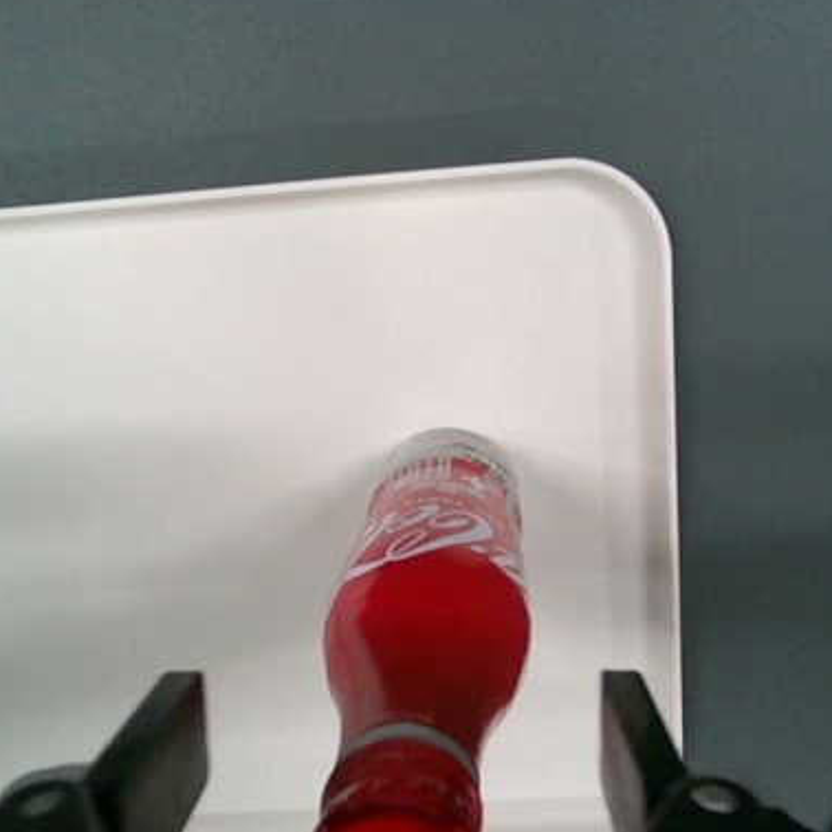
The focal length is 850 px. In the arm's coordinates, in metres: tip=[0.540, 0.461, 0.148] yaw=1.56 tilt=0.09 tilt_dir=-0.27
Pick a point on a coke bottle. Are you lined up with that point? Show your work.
Coke bottle: pixel (425, 652)
Going straight down, the gripper lands at: (404, 629)
Offset right in the picture ≈ 0.004 m
Offset up in the picture ≈ -0.003 m
Picture right, in the arm's axes = (cos(yaw), sin(yaw)) = (cos(1.56), sin(1.56)) = (0.011, 1.000)
Picture up, in the arm's axes = (-sin(yaw), cos(yaw)) = (-1.000, 0.011)
Move = offset right × picture right + offset up × picture up = 0.004 × (0.011, 1.000) + (-0.003) × (-1.000, 0.011) = (0.003, 0.004) m
New position = tip + move = (0.540, 0.461) + (0.003, 0.004) = (0.543, 0.465) m
Distance to move = √(0.003² + 0.004²) = 0.005 m
Lined up (within 0.02 m)? 0.005 < 0.02, so yes
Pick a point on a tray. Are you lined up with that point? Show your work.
Tray: pixel (64, 434)
Going straight down, the gripper lands at: (404, 629)
Offset right in the picture ≈ -0.137 m
Offset up in the picture ≈ 0.013 m
Picture right, in the arm's axes = (cos(yaw), sin(yaw)) = (cos(1.56), sin(1.56)) = (0.011, 1.000)
Picture up, in the arm's axes = (-sin(yaw), cos(yaw)) = (-1.000, 0.011)
Move = offset right × picture right + offset up × picture up = -0.137 × (0.011, 1.000) + 0.013 × (-1.000, 0.011) = (-0.015, -0.137) m
New position = tip + move = (0.540, 0.461) + (-0.015, -0.137) = (0.525, 0.324) m
Distance to move = √((-0.015)² + (-0.137)²) = 0.138 m
Lined up (within 0.02 m)? 0.138 ≥ 0.02, so no
